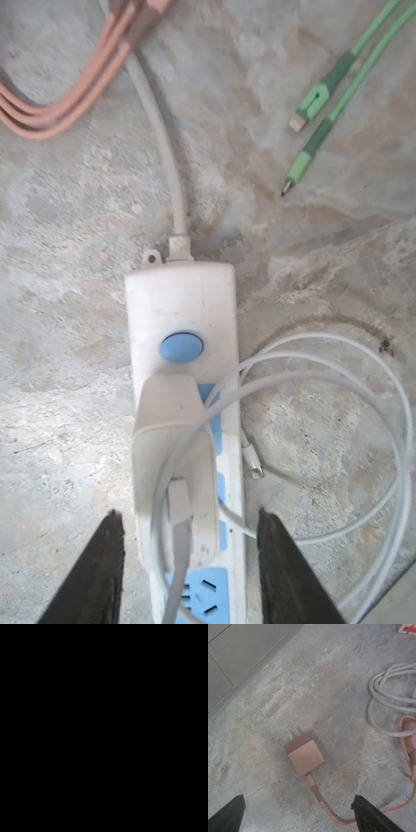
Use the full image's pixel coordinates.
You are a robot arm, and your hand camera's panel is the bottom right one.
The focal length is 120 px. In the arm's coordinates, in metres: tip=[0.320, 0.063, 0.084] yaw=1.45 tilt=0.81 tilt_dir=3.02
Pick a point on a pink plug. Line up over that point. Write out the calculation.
Pink plug: at (305, 757)
Spot straight below the gripper: (297, 791)
Error right in the picture ~ 0.010 m
Error up in the picture ~ 0.042 m
Picture right, in the arm's axes = (cos(yaw), sin(yaw)) = (cos(1.45), sin(1.45)) = (0.121, 0.993)
Picture up, in the arm's axes = (-sin(yaw), cos(yaw)) = (-0.993, 0.121)
Move = error right * picture right + error up * picture up = 0.010 * (0.121, 0.993) + 0.042 * (-0.993, 0.121) = (-0.040, 0.015) m
Goal = tip + move = (0.320, 0.063) + (-0.040, 0.015) = (0.280, 0.078) m
Distance to move = sqrt((-0.040)**2 + 0.015**2) = 0.043 m
Lined up before moving (within 0.02 m)? 0.043 >= 0.02, so no
